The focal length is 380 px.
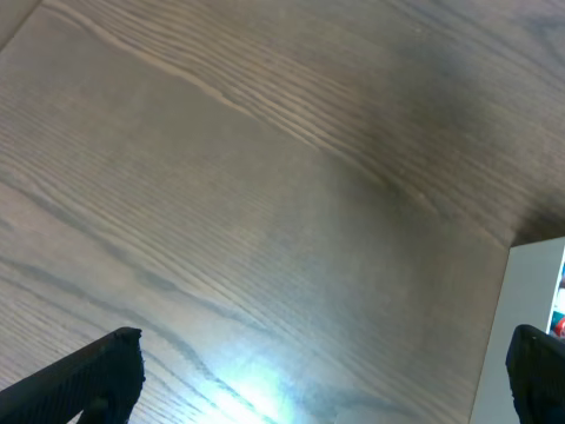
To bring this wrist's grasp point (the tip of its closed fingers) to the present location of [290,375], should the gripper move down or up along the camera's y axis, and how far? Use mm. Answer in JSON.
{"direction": "down", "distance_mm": 120}

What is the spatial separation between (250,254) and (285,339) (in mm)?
89

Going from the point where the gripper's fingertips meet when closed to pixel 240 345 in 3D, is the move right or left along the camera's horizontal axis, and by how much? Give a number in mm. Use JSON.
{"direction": "left", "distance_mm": 47}

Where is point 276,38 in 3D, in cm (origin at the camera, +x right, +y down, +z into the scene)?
(-0.6, -19.4, 43.0)

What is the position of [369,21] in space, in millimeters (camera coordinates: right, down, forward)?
(98, -215, 423)

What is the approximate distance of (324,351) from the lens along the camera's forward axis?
1.189 feet

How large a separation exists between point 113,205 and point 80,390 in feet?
1.175

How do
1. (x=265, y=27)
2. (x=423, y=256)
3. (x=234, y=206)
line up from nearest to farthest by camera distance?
(x=423, y=256), (x=234, y=206), (x=265, y=27)

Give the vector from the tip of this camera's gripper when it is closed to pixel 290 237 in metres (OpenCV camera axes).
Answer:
(0.001, -0.008, 0.291)

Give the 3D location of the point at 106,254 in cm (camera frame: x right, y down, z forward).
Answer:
(-17.5, 4.3, 40.0)

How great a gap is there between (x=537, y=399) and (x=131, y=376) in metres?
0.093

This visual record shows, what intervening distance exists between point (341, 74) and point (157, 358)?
0.346 metres

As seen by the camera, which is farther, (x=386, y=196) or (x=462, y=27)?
(x=462, y=27)

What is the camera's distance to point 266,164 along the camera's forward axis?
403 millimetres

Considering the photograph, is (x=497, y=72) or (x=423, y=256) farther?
(x=497, y=72)

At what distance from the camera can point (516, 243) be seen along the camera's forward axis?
0.363m

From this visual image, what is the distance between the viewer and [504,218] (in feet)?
1.209

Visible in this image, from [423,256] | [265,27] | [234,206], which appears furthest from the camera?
[265,27]

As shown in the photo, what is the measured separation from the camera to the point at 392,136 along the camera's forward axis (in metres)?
0.396

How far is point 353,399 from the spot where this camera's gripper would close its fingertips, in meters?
0.299

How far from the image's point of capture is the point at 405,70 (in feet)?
1.340

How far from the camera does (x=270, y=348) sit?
368mm

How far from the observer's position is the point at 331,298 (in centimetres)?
37.1

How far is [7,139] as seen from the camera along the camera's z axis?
435mm

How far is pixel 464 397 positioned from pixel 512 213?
0.611ft

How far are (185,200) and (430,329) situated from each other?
0.904 feet
